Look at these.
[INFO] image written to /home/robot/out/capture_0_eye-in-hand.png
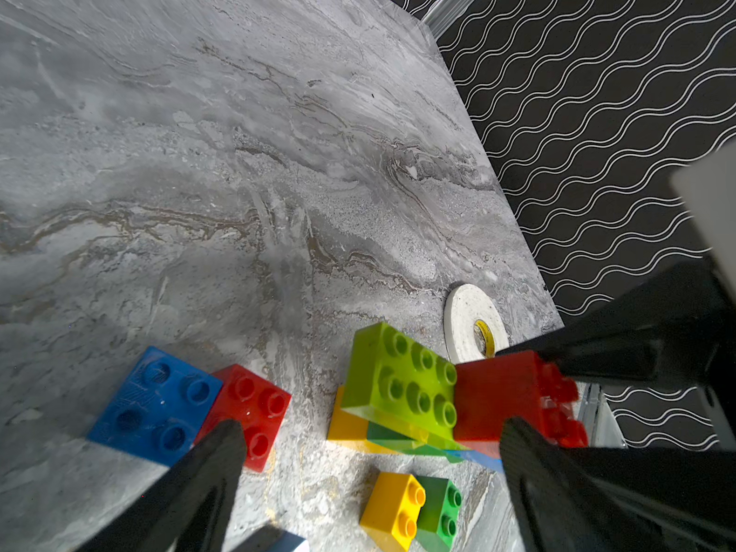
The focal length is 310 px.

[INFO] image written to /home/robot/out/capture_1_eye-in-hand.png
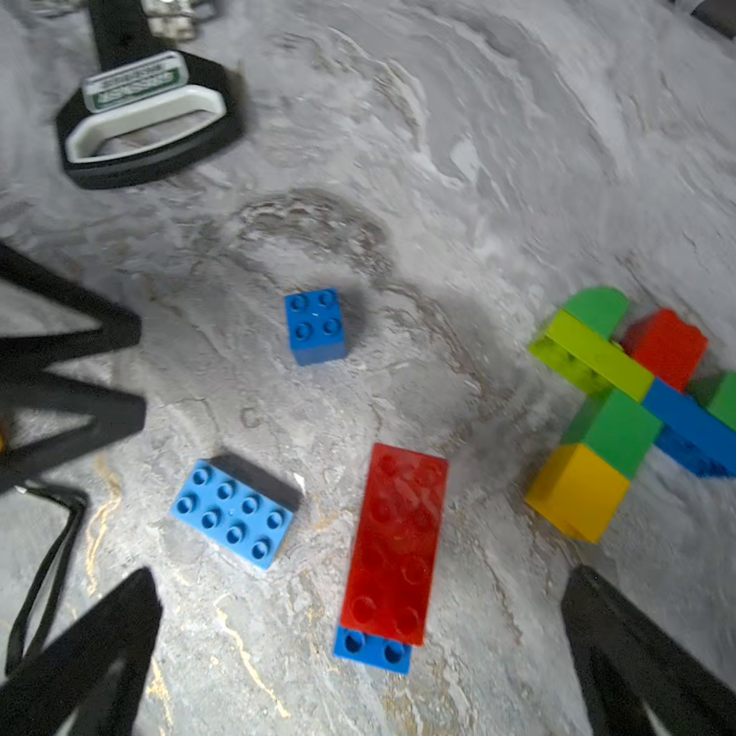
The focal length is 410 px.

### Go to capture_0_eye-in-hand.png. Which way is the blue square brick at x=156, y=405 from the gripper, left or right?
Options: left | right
left

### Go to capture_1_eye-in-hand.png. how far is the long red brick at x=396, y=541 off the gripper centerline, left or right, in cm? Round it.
1 cm to the right

